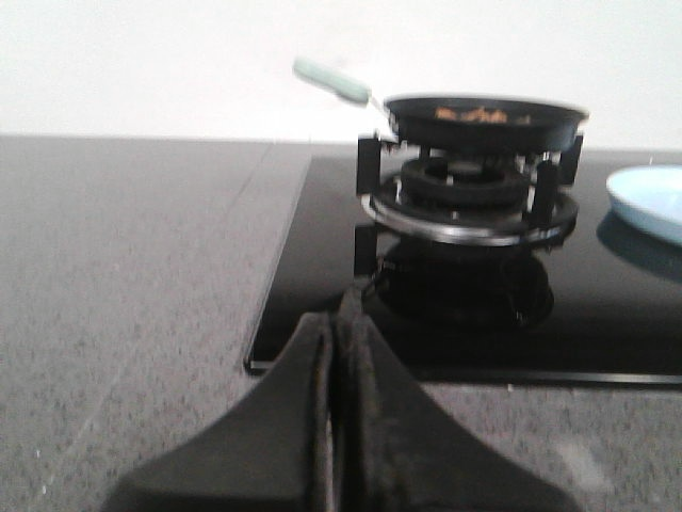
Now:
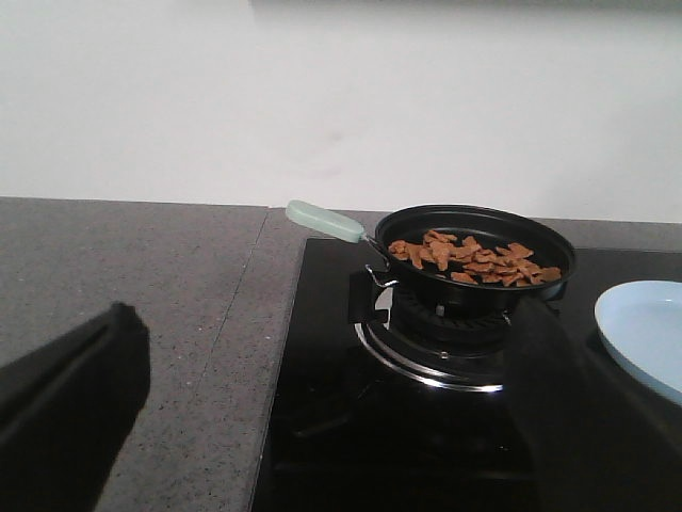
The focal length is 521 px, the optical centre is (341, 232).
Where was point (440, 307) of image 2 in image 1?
[451, 177]
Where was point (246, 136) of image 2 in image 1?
[250, 63]
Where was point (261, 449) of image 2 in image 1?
[271, 280]
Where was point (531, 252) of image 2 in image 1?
hidden
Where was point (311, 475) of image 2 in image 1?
[323, 296]
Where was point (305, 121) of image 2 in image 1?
[309, 46]
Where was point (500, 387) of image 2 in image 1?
[514, 241]
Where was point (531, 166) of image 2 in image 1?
[537, 90]
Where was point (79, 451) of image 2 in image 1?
on the gripper
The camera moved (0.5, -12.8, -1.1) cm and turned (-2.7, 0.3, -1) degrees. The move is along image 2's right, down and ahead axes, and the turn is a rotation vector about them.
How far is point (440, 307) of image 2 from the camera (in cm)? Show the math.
Same point in image 1: (451, 177)
Lens distortion: small
Corrected for the turn = (451, 177) rotated by (2.7, -0.3, 1) degrees = (450, 154)
Shift in y = 154 − 307 = -153 px
Pixels from centre = 154 − 232 = -78 px
Depth = (focal length × move down − pixels from centre × move ahead) / shift = (521 × (-12.8) − (-78) × (-1.1)) / (-153) = (-6668.8 − 85.8) / (-153) = -6754.6 / (-153) = 44.1 cm
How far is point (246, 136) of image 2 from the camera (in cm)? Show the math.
Same point in image 1: (250, 63)
Lens distortion: small
Corrected for the turn = (250, 63) rotated by (2.7, -0.3, 1) degrees = (249, 34)
Shift in y = 34 − 136 = -102 px
Pixels from centre = 34 − 232 = -198 px
Depth = (focal length × move down − pixels from centre × move ahead) / shift = (521 × (-12.8) − (-198) × (-1.1)) / (-102) = (-6668.8 − 217.8) / (-102) = -6886.6 / (-102) = 67.5 cm
